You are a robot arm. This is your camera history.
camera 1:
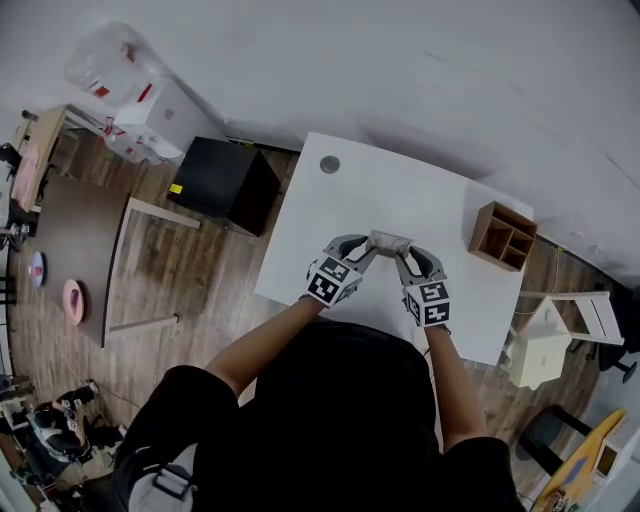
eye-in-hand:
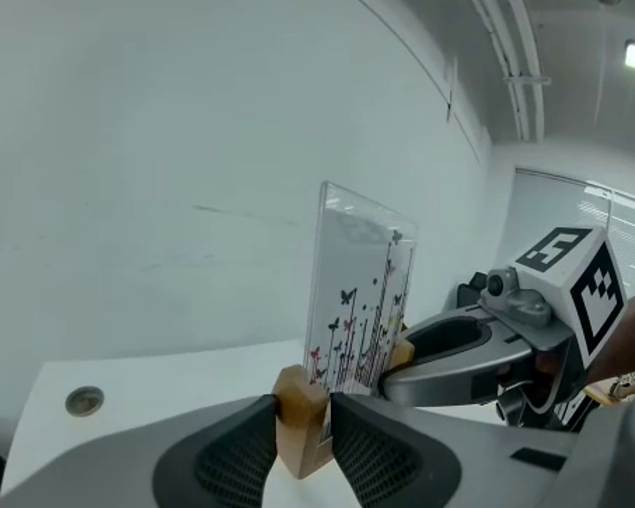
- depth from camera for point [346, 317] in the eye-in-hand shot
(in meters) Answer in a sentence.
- Relative to the camera, point [346, 317] in the eye-in-hand shot sits at a depth of 0.099 m.
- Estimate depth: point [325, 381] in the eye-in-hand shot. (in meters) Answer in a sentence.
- In camera coordinates, point [325, 381] in the eye-in-hand shot has a depth of 0.091 m.
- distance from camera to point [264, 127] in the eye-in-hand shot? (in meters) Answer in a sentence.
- The camera is separated from point [264, 127] in the eye-in-hand shot by 0.582 m.
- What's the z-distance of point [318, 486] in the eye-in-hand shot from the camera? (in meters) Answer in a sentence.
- Point [318, 486] in the eye-in-hand shot appears at a camera distance of 0.178 m.
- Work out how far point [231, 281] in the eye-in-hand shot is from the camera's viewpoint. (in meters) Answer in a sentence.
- Point [231, 281] in the eye-in-hand shot has a depth from the camera of 0.614 m.
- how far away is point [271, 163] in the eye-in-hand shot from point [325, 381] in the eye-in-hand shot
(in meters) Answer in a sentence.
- The direct distance between point [325, 381] in the eye-in-hand shot and point [271, 163] in the eye-in-hand shot works out to 0.642 m.
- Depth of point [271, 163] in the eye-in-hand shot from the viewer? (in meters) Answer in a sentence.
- The image puts point [271, 163] in the eye-in-hand shot at a depth of 0.620 m.
